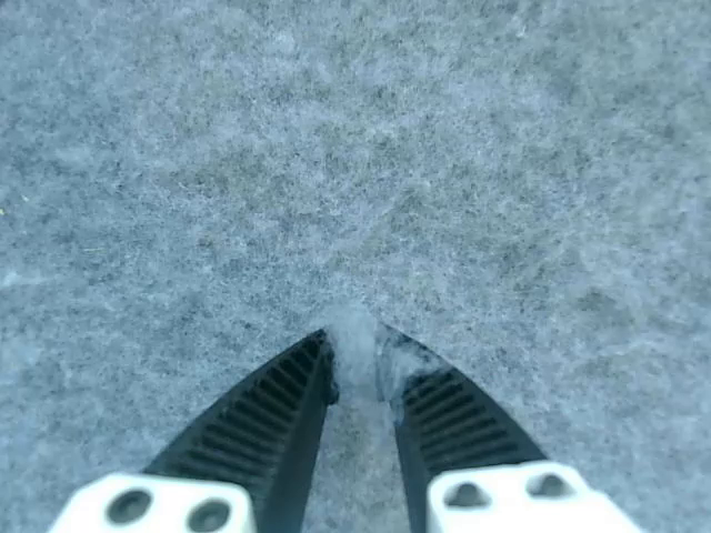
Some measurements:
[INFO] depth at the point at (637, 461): 12.4 cm.
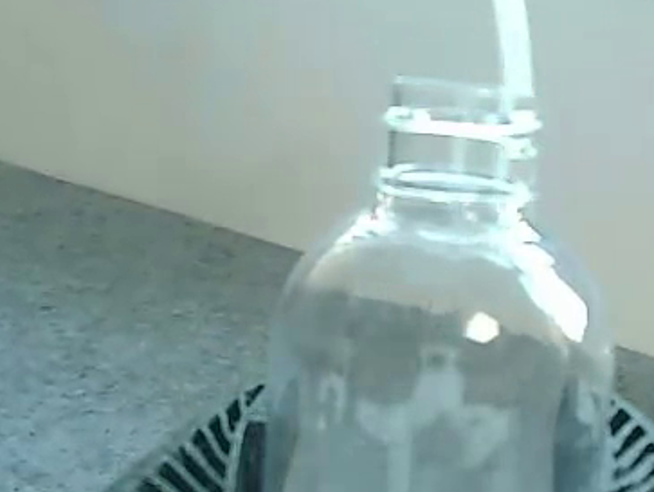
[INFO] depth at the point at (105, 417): 37.7 cm.
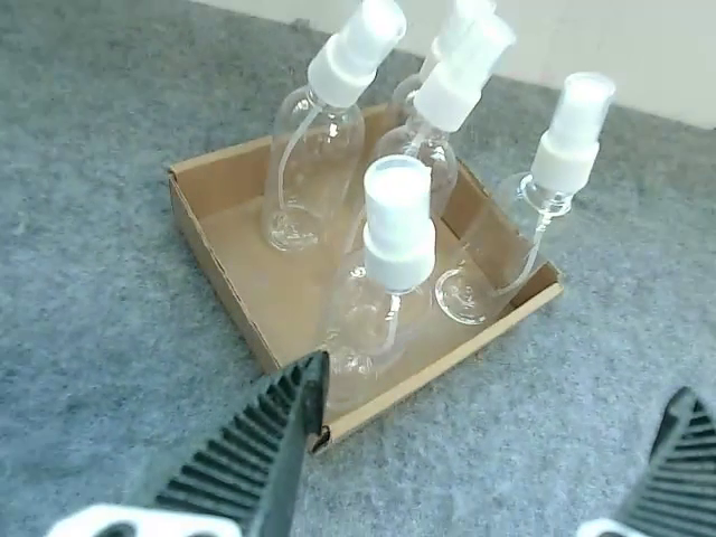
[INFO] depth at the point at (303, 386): 10.7 cm.
